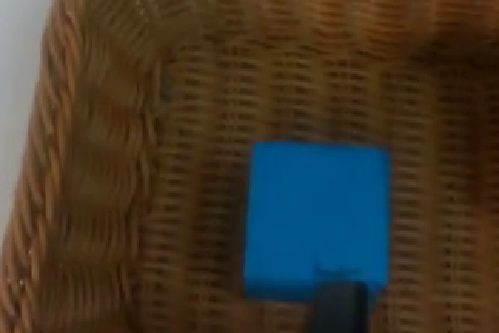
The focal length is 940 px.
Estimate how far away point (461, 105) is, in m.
0.403
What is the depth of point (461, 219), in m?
0.385
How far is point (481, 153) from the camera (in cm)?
39.6
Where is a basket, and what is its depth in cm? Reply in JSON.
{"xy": [208, 36], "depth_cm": 40.6}
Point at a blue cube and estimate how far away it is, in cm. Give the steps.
Pixel: (318, 198)
Endpoints: (248, 219), (388, 228)
Apparent size = √((388 - 248)² + (228 - 219)²) = 140 px
True size ≈ 4.9 cm
Distance = focal length × true size / apparent size = 940 × 4.9 / 140 = 32.9 cm
